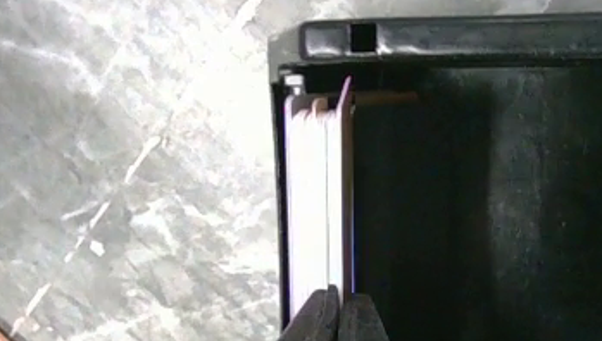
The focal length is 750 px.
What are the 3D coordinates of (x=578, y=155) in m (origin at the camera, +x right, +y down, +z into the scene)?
(0.085, -0.005, 0.223)

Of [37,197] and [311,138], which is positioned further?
[37,197]

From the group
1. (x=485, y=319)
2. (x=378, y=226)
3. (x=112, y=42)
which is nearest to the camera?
(x=378, y=226)

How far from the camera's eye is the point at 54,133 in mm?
341

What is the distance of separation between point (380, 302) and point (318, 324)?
0.087 m

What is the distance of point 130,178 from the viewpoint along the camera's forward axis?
1.058 ft

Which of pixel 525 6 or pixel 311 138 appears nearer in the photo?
pixel 311 138

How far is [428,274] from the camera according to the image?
0.230 m

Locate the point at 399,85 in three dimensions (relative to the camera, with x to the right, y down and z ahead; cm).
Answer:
(2.8, -2.4, 21.1)

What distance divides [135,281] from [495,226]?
0.166 m

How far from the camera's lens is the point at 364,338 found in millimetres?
111

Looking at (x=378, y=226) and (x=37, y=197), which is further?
(x=37, y=197)

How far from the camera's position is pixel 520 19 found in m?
0.159

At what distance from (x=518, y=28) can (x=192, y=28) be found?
0.541 feet

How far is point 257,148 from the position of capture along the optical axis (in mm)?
289

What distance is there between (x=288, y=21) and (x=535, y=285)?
0.417 feet

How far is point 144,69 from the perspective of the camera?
31.1 centimetres

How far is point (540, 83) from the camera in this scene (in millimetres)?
227

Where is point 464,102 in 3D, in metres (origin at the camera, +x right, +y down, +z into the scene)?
(0.053, -0.022, 0.239)

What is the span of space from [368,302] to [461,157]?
0.117 m

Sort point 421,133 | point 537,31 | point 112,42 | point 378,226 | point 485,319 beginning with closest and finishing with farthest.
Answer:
point 537,31, point 378,226, point 421,133, point 485,319, point 112,42

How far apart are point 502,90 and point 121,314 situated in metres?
0.197

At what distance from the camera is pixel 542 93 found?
8.94 inches
